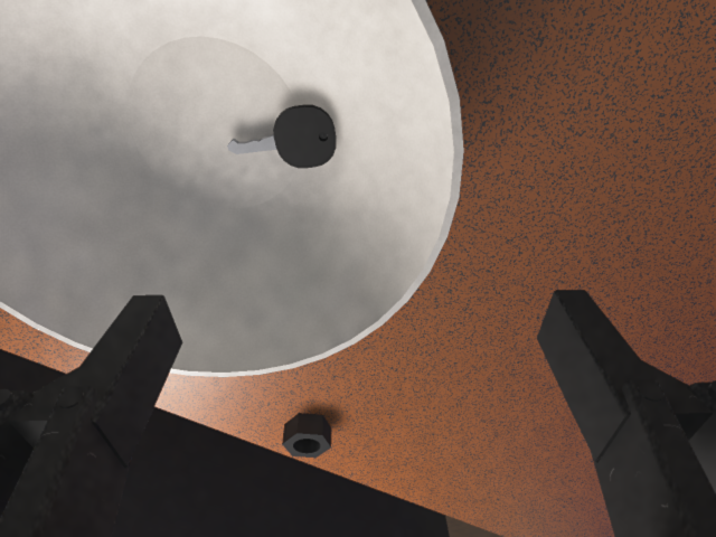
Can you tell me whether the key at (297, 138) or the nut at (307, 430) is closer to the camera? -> the key
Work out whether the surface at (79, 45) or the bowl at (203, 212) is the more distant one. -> the bowl at (203, 212)
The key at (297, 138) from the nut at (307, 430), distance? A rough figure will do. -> 0.21 meters
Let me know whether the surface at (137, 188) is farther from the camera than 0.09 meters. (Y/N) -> Y
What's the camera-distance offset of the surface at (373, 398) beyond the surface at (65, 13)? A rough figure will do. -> 0.16 meters
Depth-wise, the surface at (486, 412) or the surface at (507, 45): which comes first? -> the surface at (507, 45)
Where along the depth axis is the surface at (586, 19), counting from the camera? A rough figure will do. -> 0.16 meters
